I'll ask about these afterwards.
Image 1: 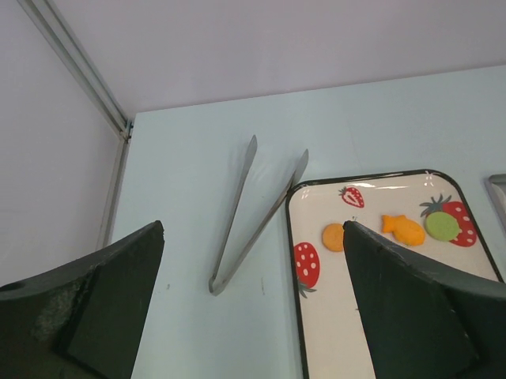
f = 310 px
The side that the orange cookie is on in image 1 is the right.
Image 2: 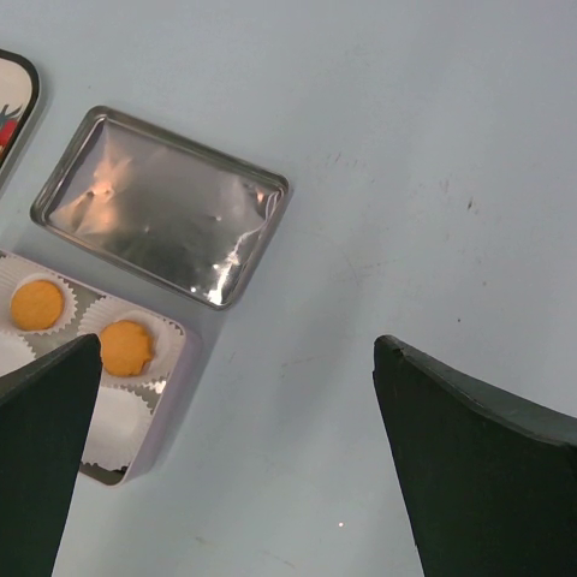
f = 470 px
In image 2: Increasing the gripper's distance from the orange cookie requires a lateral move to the right.
